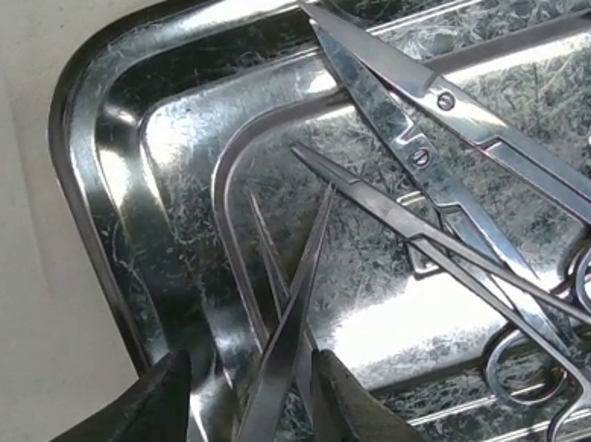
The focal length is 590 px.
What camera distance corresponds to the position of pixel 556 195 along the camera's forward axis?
0.18 m

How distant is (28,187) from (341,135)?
92 mm

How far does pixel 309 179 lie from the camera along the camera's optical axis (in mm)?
175

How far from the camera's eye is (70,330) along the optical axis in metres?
0.18

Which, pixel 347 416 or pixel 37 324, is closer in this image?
pixel 347 416

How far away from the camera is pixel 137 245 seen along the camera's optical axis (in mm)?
175

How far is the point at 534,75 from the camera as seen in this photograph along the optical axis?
173 mm

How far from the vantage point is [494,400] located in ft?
0.61

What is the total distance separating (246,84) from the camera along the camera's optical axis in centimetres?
17.0

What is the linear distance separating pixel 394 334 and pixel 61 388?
0.10 m

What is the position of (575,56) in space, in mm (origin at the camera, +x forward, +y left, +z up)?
(173, -80, 47)

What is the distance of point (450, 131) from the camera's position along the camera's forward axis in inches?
6.82

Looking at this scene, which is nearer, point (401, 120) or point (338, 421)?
point (338, 421)

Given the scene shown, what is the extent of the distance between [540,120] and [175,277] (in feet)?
0.38

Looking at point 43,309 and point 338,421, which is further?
point 43,309

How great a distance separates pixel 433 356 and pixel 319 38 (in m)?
0.10

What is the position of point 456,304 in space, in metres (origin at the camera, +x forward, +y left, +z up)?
(0.181, -0.049, -0.026)

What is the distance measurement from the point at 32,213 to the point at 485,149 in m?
0.13

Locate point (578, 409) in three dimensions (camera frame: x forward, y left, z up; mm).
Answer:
(186, -90, -60)

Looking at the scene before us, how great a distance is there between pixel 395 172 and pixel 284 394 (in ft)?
0.25

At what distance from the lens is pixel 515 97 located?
17.3 centimetres
